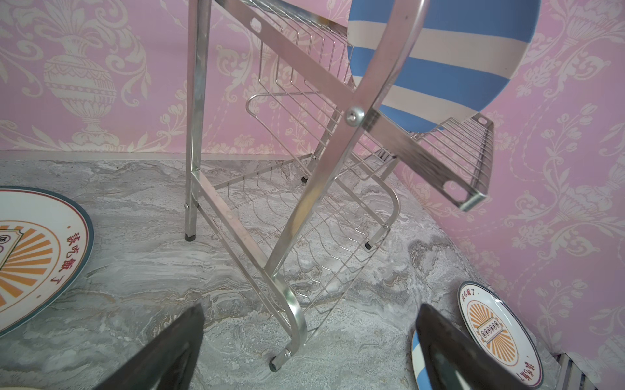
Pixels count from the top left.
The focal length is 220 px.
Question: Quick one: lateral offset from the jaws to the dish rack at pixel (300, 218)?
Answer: 0.7 cm to the left

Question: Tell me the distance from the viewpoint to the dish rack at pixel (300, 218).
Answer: approximately 16.9 cm

